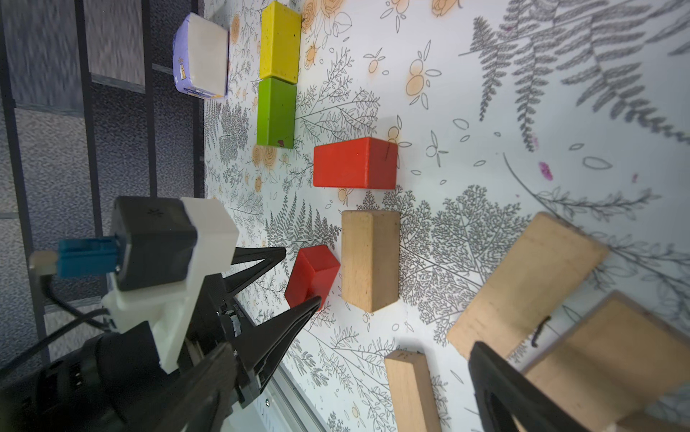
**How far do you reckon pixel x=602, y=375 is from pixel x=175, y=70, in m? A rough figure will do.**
Around 0.61 m.

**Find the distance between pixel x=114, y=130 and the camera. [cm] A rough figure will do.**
Around 48 cm.

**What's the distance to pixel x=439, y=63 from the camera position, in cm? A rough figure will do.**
Around 14 cm.

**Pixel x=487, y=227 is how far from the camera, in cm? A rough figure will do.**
Around 13 cm.

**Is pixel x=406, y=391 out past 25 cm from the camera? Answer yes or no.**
No.

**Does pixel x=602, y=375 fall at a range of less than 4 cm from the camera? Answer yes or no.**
No.

